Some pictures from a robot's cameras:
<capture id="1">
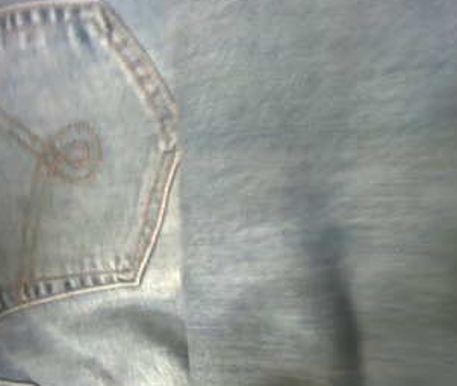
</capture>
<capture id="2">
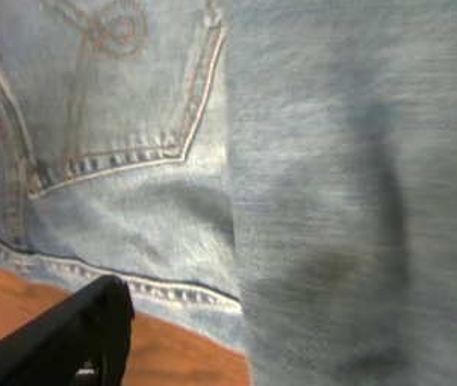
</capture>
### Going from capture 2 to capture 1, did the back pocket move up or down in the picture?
down

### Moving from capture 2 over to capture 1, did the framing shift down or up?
up

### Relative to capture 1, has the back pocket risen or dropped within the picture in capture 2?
risen

